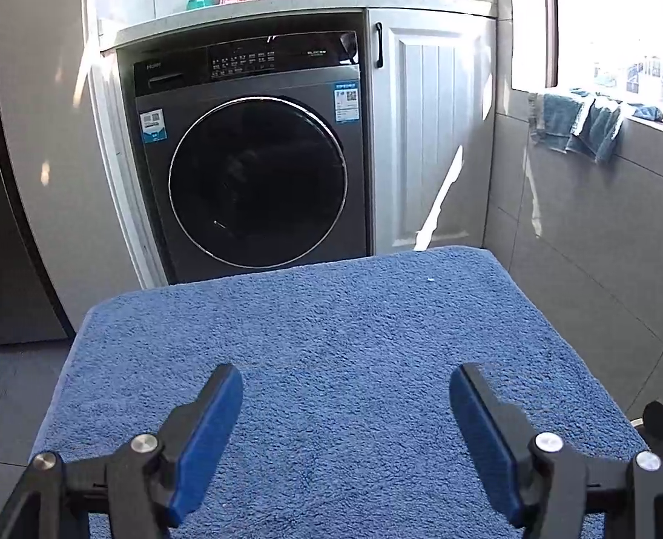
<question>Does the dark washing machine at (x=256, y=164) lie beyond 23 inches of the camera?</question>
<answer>Yes</answer>
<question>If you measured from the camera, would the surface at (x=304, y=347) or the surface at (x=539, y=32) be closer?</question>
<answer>surface at (x=304, y=347)</answer>
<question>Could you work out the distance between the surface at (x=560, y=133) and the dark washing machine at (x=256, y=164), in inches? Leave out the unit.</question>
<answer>30.2</answer>
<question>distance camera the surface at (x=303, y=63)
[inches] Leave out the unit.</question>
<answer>32.3</answer>
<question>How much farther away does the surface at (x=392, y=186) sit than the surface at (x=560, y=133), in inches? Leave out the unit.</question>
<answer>13.7</answer>
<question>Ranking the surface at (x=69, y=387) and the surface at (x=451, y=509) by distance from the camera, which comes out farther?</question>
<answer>surface at (x=69, y=387)</answer>
